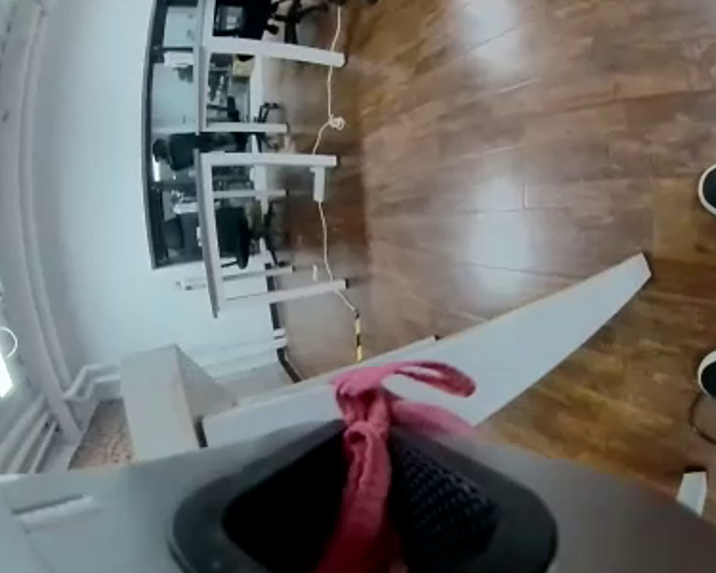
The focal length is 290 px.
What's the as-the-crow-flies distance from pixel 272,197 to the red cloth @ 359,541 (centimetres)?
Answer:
294.6 cm
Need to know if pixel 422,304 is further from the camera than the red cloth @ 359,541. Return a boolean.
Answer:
true
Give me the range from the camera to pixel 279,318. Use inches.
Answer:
142.1 in
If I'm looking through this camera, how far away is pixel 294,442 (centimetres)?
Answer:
9.1 cm
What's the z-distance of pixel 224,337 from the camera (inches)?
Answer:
129.3 in
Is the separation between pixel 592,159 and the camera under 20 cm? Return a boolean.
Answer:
false
